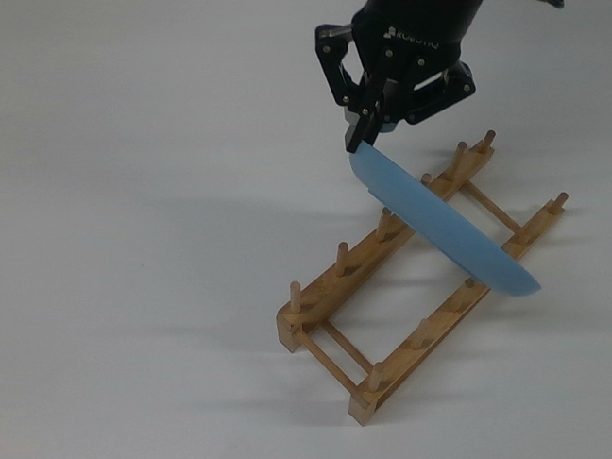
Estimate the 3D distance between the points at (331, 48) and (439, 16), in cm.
8.5
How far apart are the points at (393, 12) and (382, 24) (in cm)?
2.5
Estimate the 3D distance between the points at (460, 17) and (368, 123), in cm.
13.2
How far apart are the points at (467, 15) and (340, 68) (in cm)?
10.1
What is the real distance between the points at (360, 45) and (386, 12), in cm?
4.0
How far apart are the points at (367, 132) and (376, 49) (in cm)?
7.8
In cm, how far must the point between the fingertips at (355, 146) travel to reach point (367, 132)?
2.3
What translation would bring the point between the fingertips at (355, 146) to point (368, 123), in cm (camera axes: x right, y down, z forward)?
1.0, -1.8, -1.2
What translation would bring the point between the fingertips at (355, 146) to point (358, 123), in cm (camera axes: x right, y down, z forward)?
0.2, -1.8, -2.5
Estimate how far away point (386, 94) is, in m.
0.653
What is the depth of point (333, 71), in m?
0.614
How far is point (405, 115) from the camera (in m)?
0.643
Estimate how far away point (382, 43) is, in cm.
60.0
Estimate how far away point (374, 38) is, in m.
0.599
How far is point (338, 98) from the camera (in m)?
0.630
